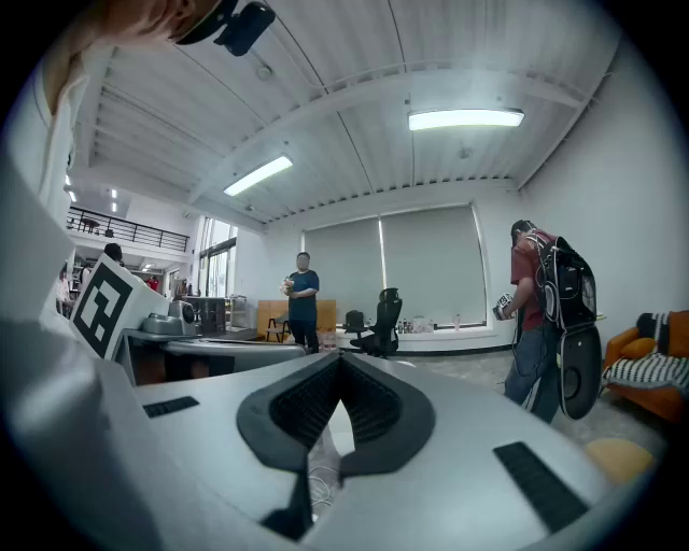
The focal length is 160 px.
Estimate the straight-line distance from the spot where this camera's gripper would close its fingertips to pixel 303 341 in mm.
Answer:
2620

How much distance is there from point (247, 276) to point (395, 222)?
3966 millimetres

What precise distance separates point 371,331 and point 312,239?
2.378 metres

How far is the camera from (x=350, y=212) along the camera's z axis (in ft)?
10.285

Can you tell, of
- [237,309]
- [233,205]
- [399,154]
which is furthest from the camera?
[237,309]

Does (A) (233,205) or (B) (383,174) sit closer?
(B) (383,174)

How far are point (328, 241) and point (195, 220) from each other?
24.319 ft

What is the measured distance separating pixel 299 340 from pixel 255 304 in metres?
1.992

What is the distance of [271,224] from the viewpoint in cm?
387.8

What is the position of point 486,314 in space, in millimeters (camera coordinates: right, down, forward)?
(2484, 745, 2189)

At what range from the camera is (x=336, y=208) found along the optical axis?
324.7 cm

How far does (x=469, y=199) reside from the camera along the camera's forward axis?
2.313m

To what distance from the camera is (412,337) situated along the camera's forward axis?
2450 millimetres

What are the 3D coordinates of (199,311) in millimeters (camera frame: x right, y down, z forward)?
(-3160, 895, 2878)

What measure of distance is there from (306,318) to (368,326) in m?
1.276

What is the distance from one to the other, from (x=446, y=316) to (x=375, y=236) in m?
1.994

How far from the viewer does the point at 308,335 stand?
2364 mm

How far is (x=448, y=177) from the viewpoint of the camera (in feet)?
7.452

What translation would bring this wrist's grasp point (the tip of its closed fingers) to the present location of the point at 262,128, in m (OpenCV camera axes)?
(-0.898, -1.687, 1.270)

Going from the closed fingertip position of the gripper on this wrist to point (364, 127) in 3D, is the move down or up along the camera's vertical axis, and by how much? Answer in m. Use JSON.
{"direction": "up", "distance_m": 1.718}

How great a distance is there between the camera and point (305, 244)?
12.268 feet

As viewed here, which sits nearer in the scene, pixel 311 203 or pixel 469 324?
pixel 469 324

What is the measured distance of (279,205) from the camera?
10.381 feet

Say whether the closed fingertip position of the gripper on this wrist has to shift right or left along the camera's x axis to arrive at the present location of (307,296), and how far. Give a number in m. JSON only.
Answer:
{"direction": "left", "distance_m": 0.484}

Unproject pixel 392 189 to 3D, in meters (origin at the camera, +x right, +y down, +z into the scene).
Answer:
(0.966, -1.550, 2.812)

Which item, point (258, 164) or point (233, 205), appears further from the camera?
point (233, 205)

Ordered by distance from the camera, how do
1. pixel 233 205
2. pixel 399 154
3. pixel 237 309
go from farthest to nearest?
pixel 237 309 → pixel 233 205 → pixel 399 154
